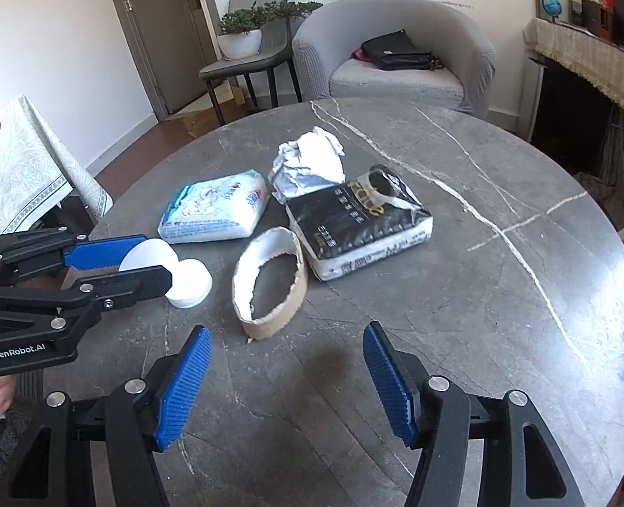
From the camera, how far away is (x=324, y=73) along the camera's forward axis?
0.875 meters

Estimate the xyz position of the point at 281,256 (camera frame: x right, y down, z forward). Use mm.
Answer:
(-18, 2, 175)

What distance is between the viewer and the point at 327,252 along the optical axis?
142 millimetres

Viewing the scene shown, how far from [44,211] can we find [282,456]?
712 mm

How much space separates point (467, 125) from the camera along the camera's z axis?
266 millimetres

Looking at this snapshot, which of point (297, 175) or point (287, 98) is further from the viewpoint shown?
point (287, 98)

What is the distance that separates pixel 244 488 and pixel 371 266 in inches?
5.13

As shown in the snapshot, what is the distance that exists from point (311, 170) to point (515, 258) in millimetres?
139

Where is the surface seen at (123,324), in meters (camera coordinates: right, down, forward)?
(-0.119, 0.046, 0.153)

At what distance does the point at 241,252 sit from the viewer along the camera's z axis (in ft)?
0.595

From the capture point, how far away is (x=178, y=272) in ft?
0.499

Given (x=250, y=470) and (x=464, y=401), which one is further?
(x=250, y=470)

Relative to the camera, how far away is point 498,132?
0.835ft

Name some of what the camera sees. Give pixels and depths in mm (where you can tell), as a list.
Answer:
- blue-and-white tissue pack (213,206): 180 mm
- torn cardboard ring (273,325)
- black tissue pack (358,220): 151 mm

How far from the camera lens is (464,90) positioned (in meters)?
0.774

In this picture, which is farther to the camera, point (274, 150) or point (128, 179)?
point (128, 179)

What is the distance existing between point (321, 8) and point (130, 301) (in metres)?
1.350

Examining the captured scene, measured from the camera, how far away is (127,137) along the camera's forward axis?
177.0 centimetres
